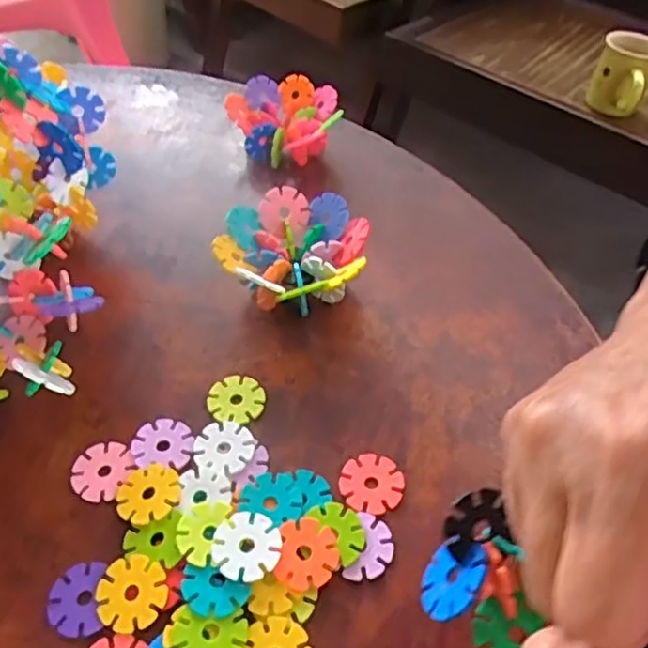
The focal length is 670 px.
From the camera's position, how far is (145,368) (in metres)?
0.39

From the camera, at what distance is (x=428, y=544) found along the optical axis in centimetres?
31.7

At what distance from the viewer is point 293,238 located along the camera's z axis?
418 millimetres

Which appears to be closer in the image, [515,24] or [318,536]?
[318,536]

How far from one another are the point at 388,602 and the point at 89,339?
0.739 feet

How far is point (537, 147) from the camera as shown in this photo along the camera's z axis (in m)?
0.93

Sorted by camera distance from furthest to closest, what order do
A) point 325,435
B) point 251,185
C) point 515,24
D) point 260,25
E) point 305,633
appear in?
point 260,25 > point 515,24 > point 251,185 > point 325,435 > point 305,633

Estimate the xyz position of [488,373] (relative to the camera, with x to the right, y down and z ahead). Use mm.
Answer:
(94, 28, 381)

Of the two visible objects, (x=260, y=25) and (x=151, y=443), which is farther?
(x=260, y=25)

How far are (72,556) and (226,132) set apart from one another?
1.121 ft

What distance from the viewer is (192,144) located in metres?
0.52

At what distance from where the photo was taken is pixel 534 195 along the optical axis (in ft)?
3.57

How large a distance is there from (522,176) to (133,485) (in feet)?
2.90

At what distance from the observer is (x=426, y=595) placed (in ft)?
0.86

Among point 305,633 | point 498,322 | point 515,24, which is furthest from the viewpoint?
point 515,24

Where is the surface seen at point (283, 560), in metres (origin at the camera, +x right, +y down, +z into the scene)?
(-0.019, 0.108, 0.305)

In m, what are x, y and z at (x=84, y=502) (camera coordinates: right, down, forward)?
(-0.119, 0.089, 0.331)

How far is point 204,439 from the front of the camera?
0.35 metres

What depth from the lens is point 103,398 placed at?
14.65 inches

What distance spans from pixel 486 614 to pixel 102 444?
0.21 meters

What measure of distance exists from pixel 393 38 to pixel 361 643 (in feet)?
2.98

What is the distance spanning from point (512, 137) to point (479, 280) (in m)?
0.60

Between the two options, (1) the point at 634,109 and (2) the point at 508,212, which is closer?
(1) the point at 634,109
